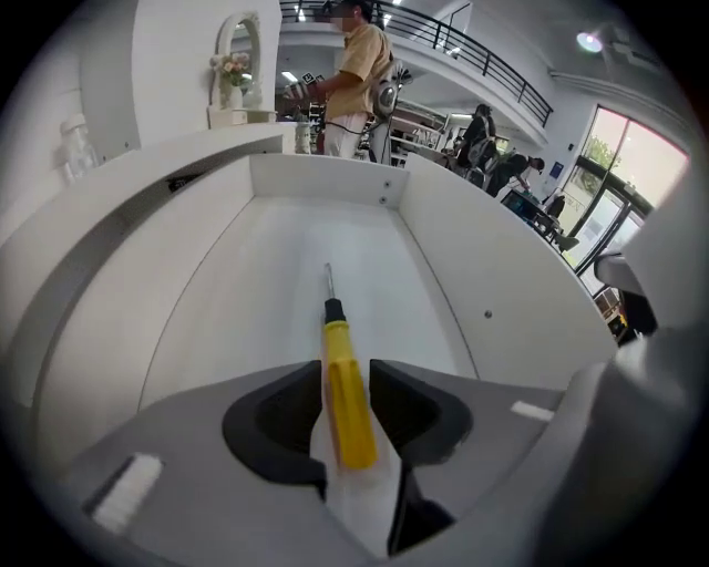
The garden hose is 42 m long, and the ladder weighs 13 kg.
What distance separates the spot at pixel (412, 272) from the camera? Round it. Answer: about 20 centimeters
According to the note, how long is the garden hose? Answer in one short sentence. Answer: The garden hose is 42 m long.
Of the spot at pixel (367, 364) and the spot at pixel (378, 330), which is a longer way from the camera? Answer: the spot at pixel (378, 330)
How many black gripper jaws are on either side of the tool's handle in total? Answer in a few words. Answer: Two black jaws
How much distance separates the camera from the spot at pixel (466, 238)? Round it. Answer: about 15 centimeters
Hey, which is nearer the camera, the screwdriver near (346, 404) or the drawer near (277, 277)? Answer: the screwdriver
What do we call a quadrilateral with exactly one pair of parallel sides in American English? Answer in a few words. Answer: A trapezoid
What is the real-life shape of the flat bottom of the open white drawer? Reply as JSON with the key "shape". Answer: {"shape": "rectangle"}
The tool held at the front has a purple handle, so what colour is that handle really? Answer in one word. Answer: Yellow
